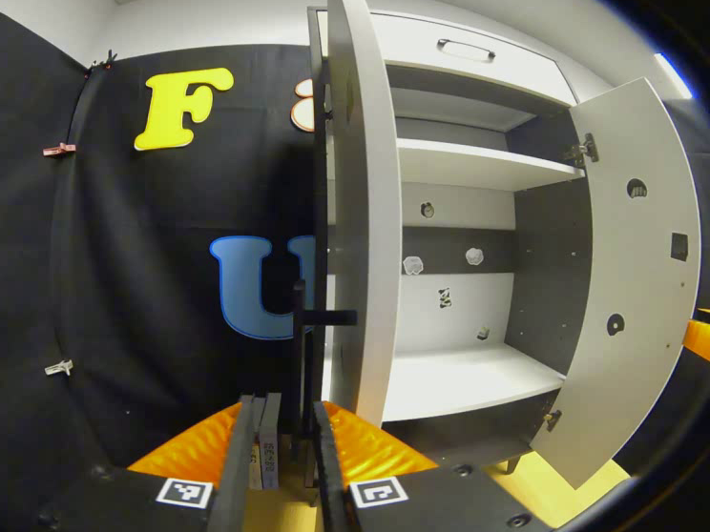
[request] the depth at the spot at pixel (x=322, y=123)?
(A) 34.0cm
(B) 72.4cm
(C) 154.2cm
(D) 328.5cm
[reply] (A)
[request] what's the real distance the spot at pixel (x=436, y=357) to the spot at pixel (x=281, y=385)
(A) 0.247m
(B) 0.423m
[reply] (B)
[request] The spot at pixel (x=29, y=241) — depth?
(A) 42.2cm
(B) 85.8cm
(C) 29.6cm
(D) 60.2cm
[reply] (A)
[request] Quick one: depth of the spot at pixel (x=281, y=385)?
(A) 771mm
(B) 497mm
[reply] (A)
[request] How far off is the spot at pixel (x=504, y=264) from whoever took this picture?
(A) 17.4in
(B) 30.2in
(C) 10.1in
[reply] (B)
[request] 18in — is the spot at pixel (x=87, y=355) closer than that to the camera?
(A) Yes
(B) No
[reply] (B)
